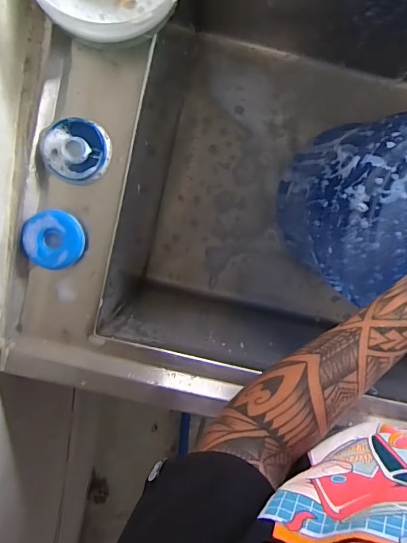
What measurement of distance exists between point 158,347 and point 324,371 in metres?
0.169

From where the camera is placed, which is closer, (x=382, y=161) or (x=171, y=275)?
(x=382, y=161)

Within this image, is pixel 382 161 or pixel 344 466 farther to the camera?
pixel 382 161

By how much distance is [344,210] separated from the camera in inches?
17.82

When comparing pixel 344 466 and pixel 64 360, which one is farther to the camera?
pixel 64 360

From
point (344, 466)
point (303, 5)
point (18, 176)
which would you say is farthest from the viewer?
point (303, 5)

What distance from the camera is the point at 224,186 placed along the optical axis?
0.782 meters

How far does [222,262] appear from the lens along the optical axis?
79.4cm

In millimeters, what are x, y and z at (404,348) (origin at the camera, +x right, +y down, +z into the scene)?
(170, 65, 366)

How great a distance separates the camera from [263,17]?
26.10 inches

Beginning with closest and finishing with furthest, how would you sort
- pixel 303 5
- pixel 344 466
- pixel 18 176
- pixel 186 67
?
pixel 344 466 < pixel 18 176 < pixel 303 5 < pixel 186 67

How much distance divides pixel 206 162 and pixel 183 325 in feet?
0.987

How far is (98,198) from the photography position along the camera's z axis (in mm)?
424

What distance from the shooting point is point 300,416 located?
355 mm

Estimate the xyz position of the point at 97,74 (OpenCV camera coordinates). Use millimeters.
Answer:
(-100, -187, 413)

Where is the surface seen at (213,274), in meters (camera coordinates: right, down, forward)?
(0.017, 0.005, 0.793)

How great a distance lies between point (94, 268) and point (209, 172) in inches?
16.18

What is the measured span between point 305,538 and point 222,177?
0.614 metres

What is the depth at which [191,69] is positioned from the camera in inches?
28.90

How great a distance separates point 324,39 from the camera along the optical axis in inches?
26.81

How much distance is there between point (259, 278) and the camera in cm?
81.2

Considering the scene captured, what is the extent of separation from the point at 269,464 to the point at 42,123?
14.25 inches

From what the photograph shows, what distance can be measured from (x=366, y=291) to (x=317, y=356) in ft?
0.415
